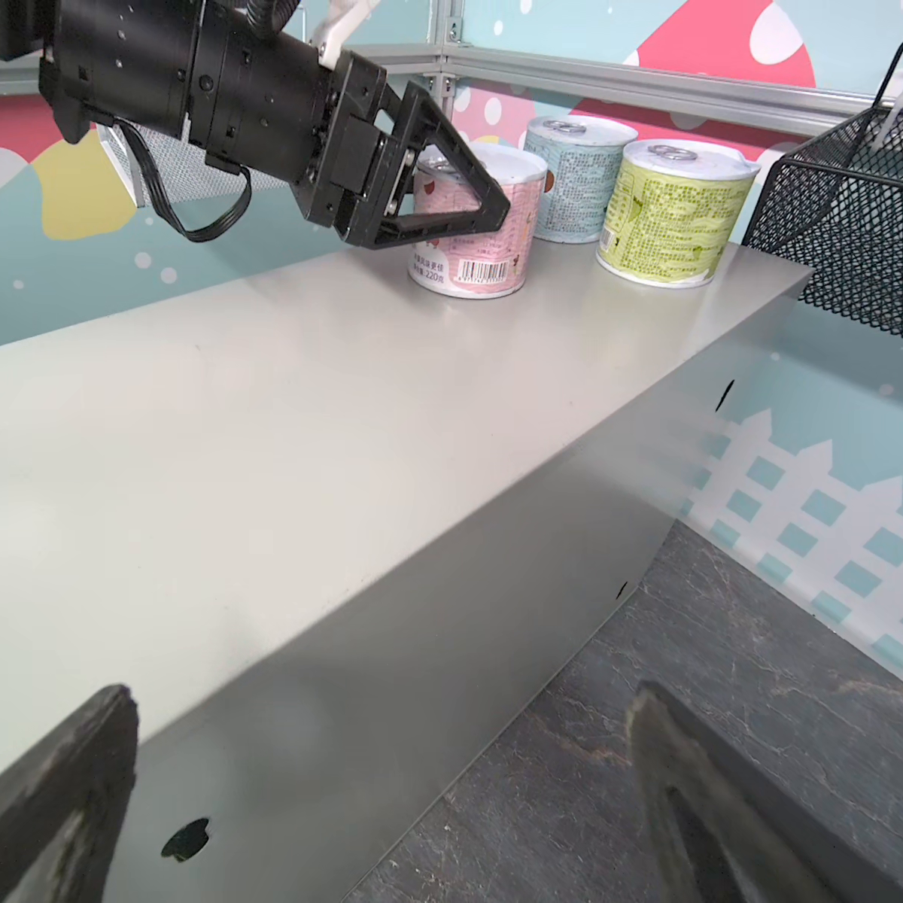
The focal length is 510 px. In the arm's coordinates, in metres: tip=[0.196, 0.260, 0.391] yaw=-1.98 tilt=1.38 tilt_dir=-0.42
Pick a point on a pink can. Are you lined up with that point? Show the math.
Pink can: pixel (484, 250)
Where the gripper would land if it went straight down: (370, 791)
Error right in the image: about 0.060 m
Error up in the image: about 0.236 m
Image right, in the arm's axes = (cos(yaw), sin(yaw)) = (cos(-1.98), sin(-1.98)) = (-0.398, -0.917)
Image up, in the arm's axes = (-sin(yaw), cos(yaw)) = (0.917, -0.398)
Move = error right * image right + error up * image up = 0.060 * (-0.398, -0.917) + 0.236 * (0.917, -0.398) = (0.193, -0.149) m
Target = tip + move = (0.196, 0.260) + (0.193, -0.149) = (0.389, 0.111) m
Length of the move = sqrt(0.193^2 + (-0.149)^2) = 0.244 m
Lined up (within 0.02 m)? 0.244 >= 0.02, so no
